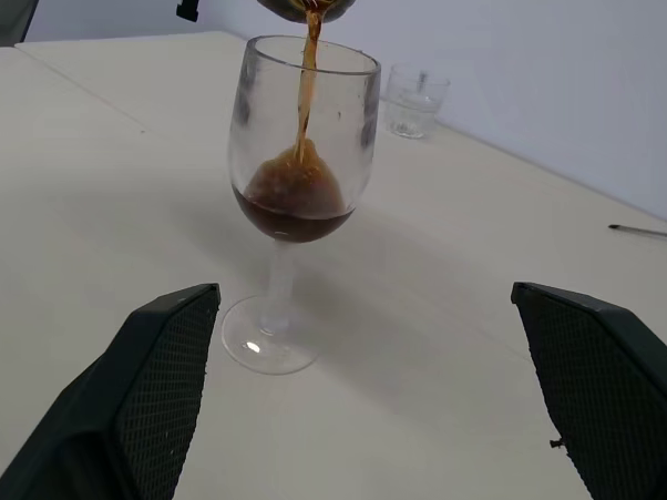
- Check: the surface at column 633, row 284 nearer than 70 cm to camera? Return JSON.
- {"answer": true}
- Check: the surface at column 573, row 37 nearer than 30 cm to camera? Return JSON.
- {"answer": false}
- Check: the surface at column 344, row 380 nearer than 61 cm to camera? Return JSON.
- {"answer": true}
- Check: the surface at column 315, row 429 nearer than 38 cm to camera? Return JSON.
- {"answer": true}
